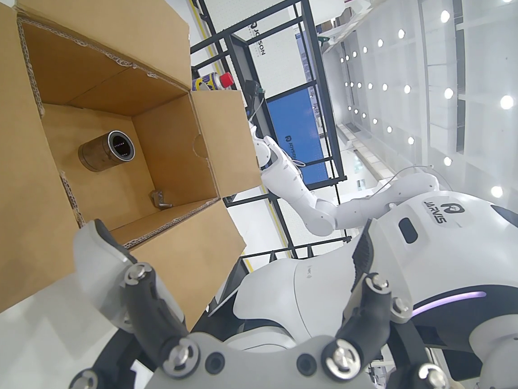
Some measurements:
Please work out how wide the metal cylinder at column 113, row 148 is. In cm, please. No need to be exact. Leave out the unit. 5
what is distance of the box to the camera
In cm, please. No need to be exact. Leave out the unit. 24
Work out how long the metal cylinder at column 113, row 148 is. In cm, please. No need to be exact. Leave out the unit. 9
What's the range from the camera to the metal cylinder at column 113, row 148, in cm? No need to be exact. Leave out the unit. 33
So how far is the metal cylinder at column 113, row 148 from the box at column 91, row 54, in cm? No need to be exact. Leave out the unit. 13
